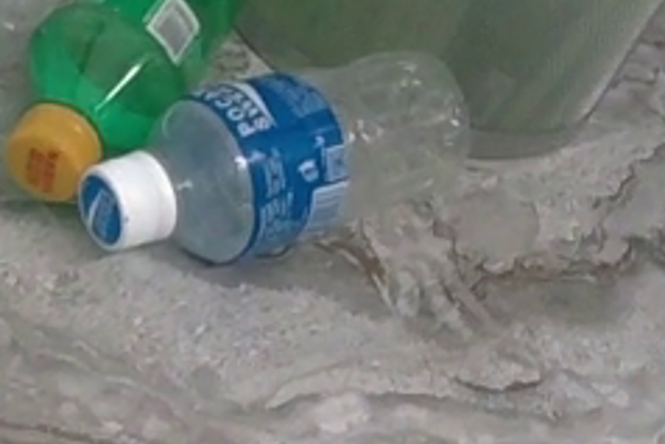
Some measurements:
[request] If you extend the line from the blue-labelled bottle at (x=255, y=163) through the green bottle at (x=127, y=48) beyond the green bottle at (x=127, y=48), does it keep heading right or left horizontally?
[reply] left
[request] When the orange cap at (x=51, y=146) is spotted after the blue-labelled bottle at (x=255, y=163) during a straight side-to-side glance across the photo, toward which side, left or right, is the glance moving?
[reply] left
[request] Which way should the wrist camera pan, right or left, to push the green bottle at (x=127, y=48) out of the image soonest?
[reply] right
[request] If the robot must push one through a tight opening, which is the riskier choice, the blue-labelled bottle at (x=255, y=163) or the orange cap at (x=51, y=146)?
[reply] the blue-labelled bottle
